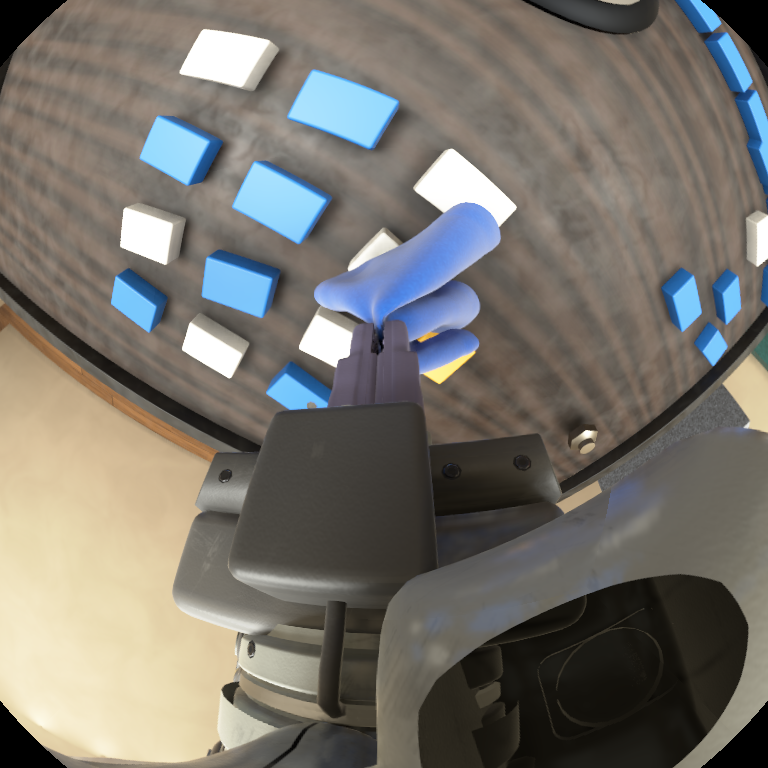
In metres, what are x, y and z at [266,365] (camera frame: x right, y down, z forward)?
(-0.153, -0.024, 0.371)

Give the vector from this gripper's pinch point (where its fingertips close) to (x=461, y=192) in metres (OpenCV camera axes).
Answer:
(0.065, -0.138, 0.051)

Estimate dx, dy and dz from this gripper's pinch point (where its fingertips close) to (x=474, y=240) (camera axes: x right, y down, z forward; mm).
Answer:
(60, -74, 19)

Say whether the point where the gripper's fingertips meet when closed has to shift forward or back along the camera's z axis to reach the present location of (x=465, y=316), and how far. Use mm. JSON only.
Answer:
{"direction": "forward", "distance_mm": 85}

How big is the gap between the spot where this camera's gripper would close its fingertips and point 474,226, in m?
0.11

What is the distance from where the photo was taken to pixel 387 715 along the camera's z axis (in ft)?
0.03

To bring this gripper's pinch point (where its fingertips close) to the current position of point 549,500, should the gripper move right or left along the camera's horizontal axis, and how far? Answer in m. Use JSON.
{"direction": "right", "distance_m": 0.039}

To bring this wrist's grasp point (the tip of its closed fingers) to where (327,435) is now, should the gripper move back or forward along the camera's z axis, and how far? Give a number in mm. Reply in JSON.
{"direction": "back", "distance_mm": 105}

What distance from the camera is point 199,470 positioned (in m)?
1.80

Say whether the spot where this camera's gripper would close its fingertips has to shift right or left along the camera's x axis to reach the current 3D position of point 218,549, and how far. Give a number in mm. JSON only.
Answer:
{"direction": "left", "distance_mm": 38}

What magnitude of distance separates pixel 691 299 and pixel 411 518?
0.47 m

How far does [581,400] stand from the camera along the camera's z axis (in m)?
0.40

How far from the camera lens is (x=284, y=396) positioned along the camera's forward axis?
1.208 ft

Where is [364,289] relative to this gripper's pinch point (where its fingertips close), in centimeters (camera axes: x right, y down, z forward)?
(-1.0, -3.2, 0.5)

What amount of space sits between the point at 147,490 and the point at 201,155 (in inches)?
82.00

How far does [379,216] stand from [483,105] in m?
0.15

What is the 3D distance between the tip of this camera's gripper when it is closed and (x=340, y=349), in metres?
0.17

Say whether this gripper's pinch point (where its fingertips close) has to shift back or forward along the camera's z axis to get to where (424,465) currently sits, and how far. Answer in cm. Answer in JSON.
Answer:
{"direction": "back", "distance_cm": 11.1}

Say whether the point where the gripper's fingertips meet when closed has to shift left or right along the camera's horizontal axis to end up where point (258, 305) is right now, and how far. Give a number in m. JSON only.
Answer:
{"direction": "left", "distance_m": 0.129}

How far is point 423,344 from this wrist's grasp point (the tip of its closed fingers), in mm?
61
